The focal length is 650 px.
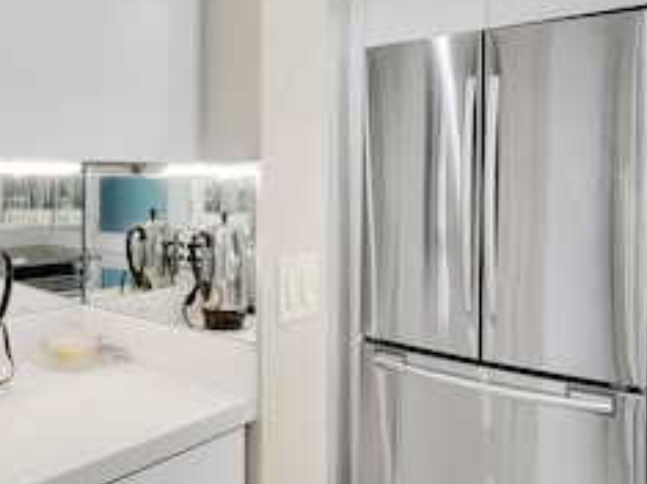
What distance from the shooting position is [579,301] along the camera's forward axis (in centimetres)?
228

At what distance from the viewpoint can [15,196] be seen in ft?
5.04

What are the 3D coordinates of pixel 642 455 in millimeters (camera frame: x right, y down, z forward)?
(894, 609, 2273)

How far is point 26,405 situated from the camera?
50.0 inches

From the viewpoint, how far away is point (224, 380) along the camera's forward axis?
144cm

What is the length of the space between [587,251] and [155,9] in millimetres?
1559

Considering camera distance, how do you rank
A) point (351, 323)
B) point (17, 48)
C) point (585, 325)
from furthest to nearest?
point (351, 323)
point (585, 325)
point (17, 48)

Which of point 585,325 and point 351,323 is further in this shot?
point 351,323

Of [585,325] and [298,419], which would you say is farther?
[585,325]

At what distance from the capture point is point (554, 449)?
235 centimetres

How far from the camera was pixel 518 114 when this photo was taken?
7.54ft

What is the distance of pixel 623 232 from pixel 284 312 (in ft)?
3.98

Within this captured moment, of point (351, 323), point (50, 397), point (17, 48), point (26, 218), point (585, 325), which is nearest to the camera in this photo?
point (17, 48)

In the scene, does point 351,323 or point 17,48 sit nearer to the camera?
point 17,48

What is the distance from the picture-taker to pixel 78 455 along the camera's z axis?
1.06m

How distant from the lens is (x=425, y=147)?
247 cm

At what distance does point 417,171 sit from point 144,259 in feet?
3.93

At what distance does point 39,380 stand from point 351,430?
164cm

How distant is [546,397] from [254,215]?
135 centimetres

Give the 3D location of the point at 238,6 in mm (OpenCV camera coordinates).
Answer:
(-198, -520, 1374)

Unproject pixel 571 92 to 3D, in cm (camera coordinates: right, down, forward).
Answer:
(74, -49, 223)

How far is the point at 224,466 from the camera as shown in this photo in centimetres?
134

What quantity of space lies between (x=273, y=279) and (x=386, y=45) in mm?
1443
